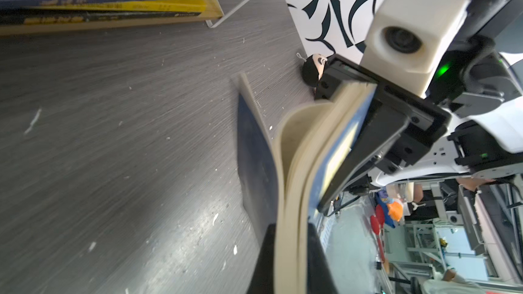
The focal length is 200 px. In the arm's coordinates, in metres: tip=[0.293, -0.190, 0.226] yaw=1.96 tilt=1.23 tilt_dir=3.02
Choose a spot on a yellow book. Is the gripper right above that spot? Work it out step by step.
Yellow book: pixel (185, 4)
Spot straight below the gripper: (117, 239)
Gap right in the picture ≈ -0.031 m (measured in the arm's xy plane; from this camera angle, the point appears right of the landing spot)
Gap up in the picture ≈ 0.251 m
Picture right, in the arm's axes = (cos(yaw), sin(yaw)) = (cos(1.96), sin(1.96)) = (-0.379, 0.925)
Picture up, in the arm's axes = (-sin(yaw), cos(yaw)) = (-0.925, -0.379)
Move = gap right × picture right + gap up × picture up = -0.031 × (-0.379, 0.925) + 0.251 × (-0.925, -0.379) = (-0.220, -0.124) m
New position = tip + move = (0.293, -0.190) + (-0.220, -0.124) = (0.073, -0.314) m
Distance to move = √((-0.220)² + (-0.124)²) = 0.253 m
Lined up (within 0.02 m)? 0.253 ≥ 0.02, so no
